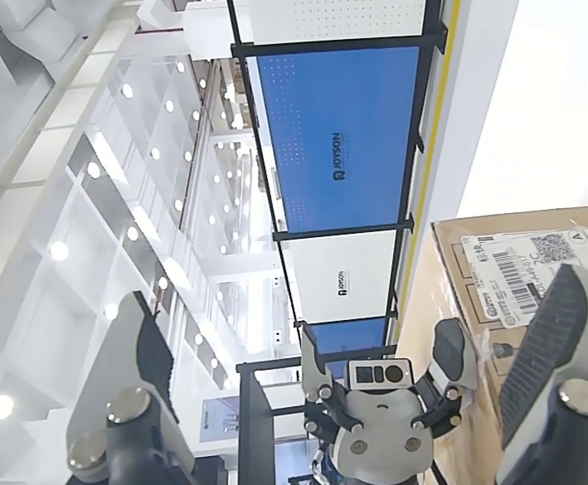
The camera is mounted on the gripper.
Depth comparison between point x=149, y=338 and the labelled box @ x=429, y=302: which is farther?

The labelled box @ x=429, y=302

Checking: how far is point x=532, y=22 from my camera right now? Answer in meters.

Around 0.385 m

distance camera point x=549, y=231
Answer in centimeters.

Around 30.8 cm

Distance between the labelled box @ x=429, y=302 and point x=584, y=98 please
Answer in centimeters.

Around 23.6 cm

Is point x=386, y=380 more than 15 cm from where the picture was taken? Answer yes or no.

Yes

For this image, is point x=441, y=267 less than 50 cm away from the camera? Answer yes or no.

Yes

